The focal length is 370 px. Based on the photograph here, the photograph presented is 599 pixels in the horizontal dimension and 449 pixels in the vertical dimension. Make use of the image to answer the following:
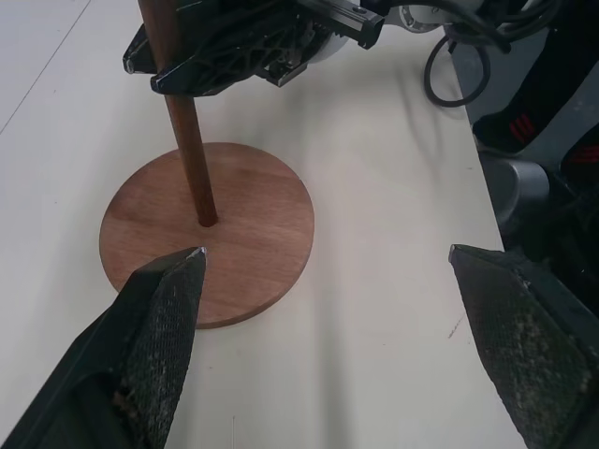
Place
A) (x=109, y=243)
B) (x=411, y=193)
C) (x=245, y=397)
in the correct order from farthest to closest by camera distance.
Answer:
(x=411, y=193) → (x=109, y=243) → (x=245, y=397)

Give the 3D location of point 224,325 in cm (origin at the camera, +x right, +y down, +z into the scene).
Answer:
(-4.4, 5.8, 21.7)

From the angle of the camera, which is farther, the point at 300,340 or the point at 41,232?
the point at 41,232

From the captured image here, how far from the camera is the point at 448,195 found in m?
0.273

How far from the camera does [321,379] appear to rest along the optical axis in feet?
0.679

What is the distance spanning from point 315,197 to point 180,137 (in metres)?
0.120

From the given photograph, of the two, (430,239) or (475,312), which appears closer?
(475,312)

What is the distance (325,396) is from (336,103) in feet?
0.764

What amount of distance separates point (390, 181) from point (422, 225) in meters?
0.043

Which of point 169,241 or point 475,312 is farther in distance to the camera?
point 169,241

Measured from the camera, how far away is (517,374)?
0.073m

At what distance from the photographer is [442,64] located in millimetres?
349

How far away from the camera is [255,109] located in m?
0.314

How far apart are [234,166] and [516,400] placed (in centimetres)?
23.2

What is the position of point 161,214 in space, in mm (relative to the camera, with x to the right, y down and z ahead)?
(-92, -8, 248)

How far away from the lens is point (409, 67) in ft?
1.134

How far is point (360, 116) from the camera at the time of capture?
1.025ft

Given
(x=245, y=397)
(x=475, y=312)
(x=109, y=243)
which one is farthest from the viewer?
(x=109, y=243)

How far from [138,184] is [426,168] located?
0.214 metres

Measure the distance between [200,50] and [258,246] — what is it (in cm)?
12.9

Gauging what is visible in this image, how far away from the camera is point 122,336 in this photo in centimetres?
6.1

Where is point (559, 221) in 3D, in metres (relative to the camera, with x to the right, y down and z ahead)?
(0.287, -0.006, 0.402)

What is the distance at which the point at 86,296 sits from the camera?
0.752 feet
